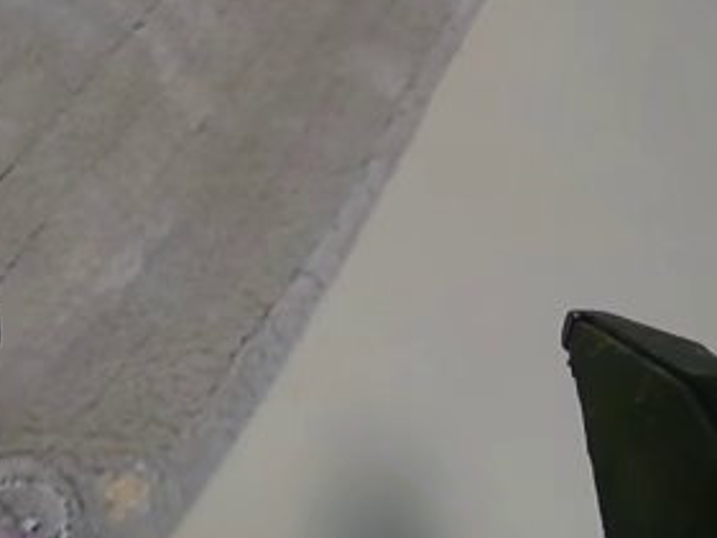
Behind point (677,516), at a greater camera distance, sits point (600,266), by 4.8 inches.
In camera coordinates, point (182,363) has a depth of 7.3 inches.
Seen from the camera, point (167,297) lies at a depth of 7.6 inches.
Point (570,141) lies at a distance from point (677,516) of about 6.0 inches.
The depth of point (588,299) is 8.5 inches.
